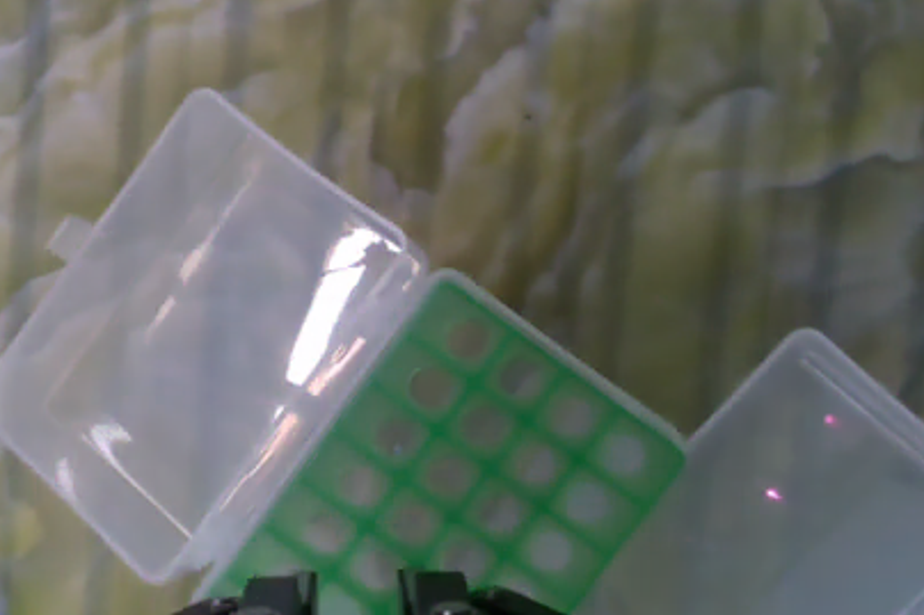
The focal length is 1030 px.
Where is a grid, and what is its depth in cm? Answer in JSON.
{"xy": [490, 472], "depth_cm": 28.1}
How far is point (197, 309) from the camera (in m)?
0.413
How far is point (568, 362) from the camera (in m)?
0.279
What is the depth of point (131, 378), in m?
0.416
